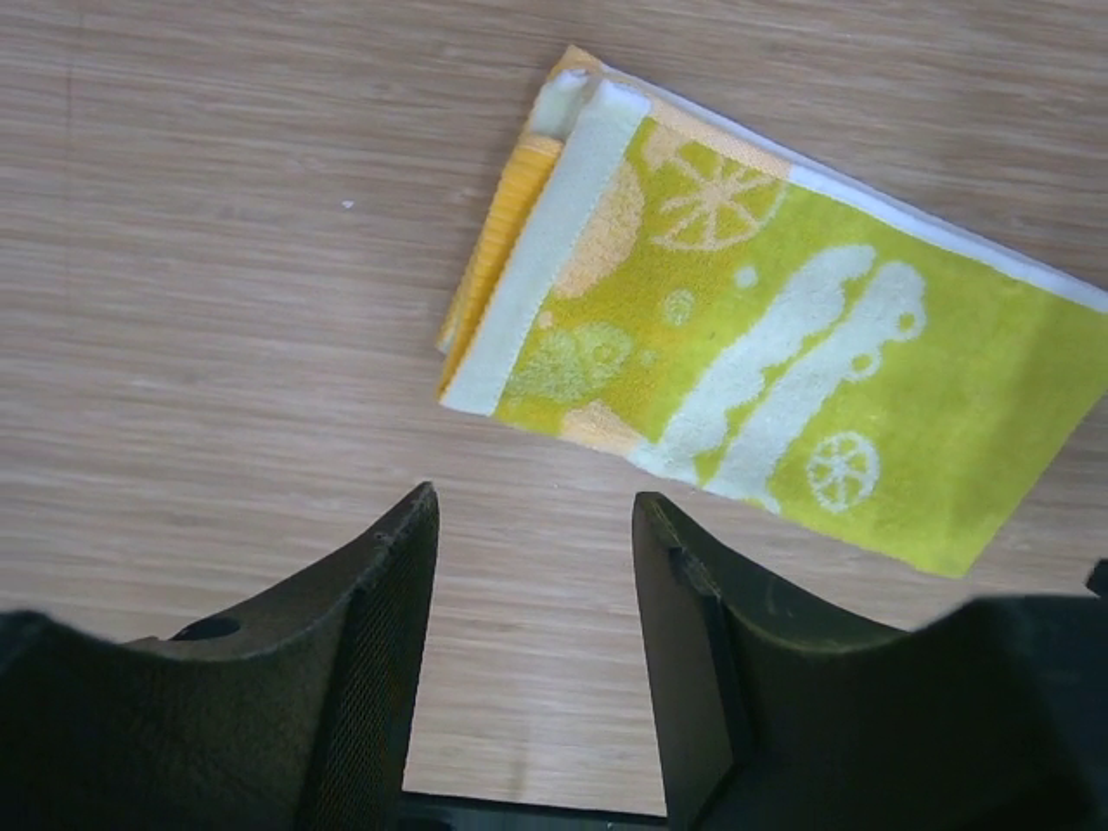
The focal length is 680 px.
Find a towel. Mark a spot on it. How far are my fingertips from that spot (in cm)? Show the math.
Where the fingertips would meet: at (540, 502), depth ≈ 14.9 cm
Towel: at (686, 302), depth ≈ 25.0 cm
Ahead = object depth - fingertip depth = 25.0 - 14.9 = 10.1 cm
Right of the fingertips ≈ 5.1 cm
Down from the fingertips ≈ -6.1 cm
Total distance = √(ahead² + right² + down²) = √(10.1² + 5.1² + (-6.1)²) = 12.9 cm
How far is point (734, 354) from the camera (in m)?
0.26
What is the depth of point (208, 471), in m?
0.29
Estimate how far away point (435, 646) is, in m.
0.33
